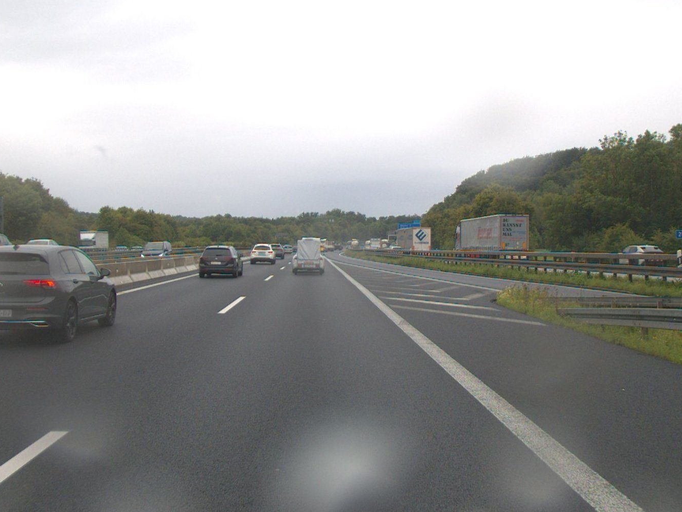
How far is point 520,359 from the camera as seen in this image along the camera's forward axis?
1151 cm

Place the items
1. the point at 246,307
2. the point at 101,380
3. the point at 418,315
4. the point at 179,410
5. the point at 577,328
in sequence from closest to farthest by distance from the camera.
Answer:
the point at 179,410, the point at 101,380, the point at 577,328, the point at 418,315, the point at 246,307

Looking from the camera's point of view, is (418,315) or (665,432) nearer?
(665,432)

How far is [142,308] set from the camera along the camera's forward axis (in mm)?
19792

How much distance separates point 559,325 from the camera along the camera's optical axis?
643 inches

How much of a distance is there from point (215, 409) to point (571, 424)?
3.25 meters

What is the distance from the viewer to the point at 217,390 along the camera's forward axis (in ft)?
29.1

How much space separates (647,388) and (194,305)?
13.6 m

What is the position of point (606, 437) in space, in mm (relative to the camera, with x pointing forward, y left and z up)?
(6672, -2136, -1393)

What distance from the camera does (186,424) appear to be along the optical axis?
23.0ft

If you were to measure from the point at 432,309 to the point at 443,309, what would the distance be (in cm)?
27

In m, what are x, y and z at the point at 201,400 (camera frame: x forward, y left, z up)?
(8.12, 1.38, -1.35)

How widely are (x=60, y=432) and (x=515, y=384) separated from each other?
16.9 ft

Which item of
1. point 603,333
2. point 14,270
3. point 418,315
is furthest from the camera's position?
point 418,315

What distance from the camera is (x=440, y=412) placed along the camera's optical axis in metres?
7.70

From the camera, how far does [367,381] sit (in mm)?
9252

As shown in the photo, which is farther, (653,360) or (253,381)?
(653,360)

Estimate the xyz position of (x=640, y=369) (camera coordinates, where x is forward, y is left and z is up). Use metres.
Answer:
(10.67, -3.86, -1.39)

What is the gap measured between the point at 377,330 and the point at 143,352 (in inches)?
189

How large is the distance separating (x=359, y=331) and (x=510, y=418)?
7.47 metres

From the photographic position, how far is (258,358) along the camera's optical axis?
1122cm

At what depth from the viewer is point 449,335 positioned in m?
14.7

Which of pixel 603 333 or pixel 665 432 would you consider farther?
pixel 603 333
